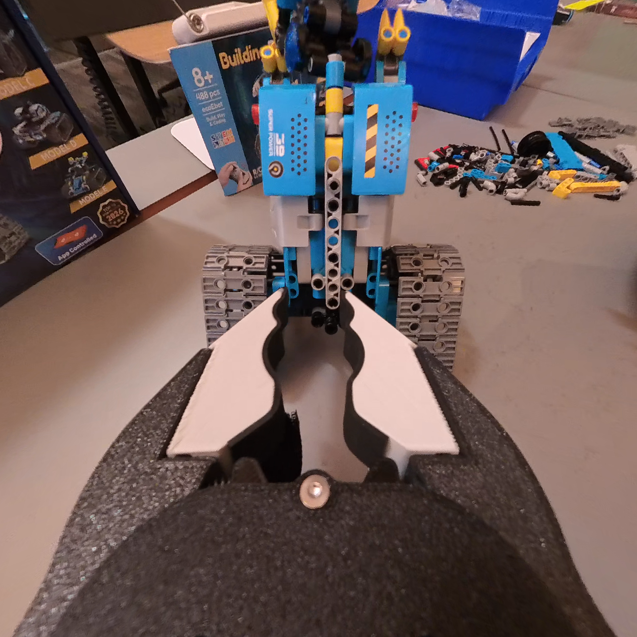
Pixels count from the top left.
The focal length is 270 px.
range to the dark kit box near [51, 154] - 21.6 centimetres
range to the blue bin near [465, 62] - 37.2 centimetres
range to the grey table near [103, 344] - 22.4 centimetres
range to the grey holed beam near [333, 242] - 13.7 centimetres
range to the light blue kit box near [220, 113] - 26.9 centimetres
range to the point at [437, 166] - 33.9 centimetres
